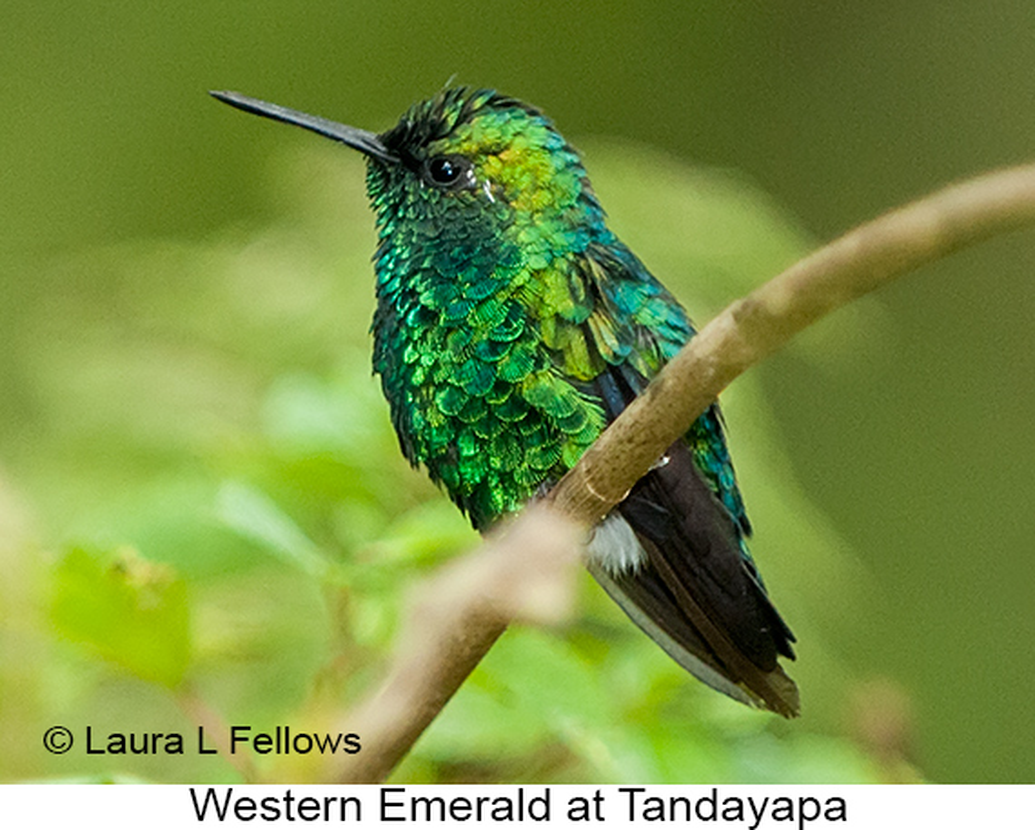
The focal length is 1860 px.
The range from the camera to the leaf @ (124, 612) is 16cm.
The hummingbird @ (549, 365) has a width of 3cm.
The range from the camera to the hummingbird @ (549, 365) is 18cm.
